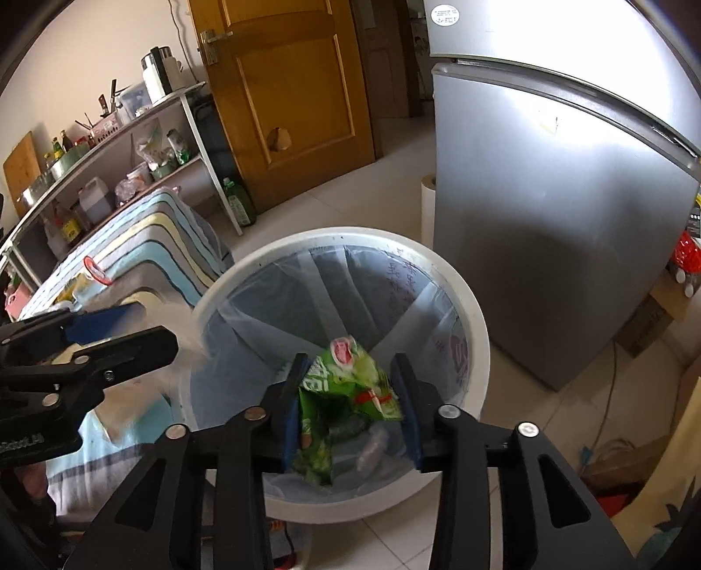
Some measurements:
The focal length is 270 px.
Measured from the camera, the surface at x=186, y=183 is 1097 mm away.
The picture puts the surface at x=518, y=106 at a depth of 258 mm.
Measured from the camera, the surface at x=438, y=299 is 211 mm away.
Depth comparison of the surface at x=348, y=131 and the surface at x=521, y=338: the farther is the surface at x=348, y=131.
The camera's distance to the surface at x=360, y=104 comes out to 1186 mm.
